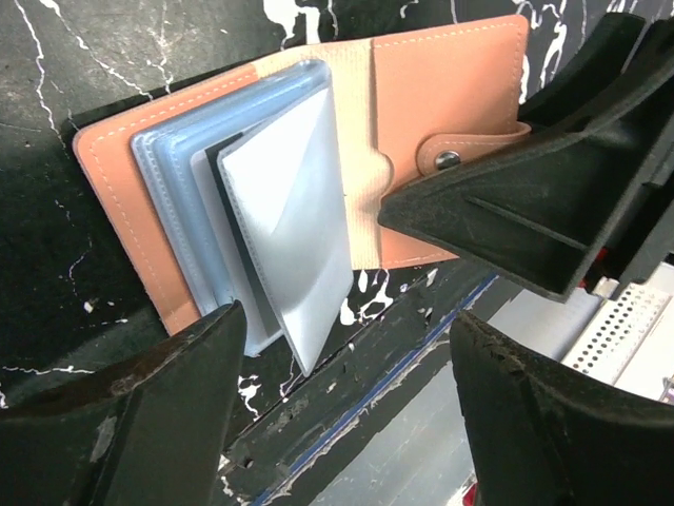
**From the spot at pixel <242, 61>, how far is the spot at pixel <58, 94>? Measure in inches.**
2.1 in.

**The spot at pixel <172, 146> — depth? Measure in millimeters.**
120 mm.

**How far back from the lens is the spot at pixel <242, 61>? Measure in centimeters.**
14.2 cm.

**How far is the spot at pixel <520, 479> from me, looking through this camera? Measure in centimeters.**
8.3 cm.

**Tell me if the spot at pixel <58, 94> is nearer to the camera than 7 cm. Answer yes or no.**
No.

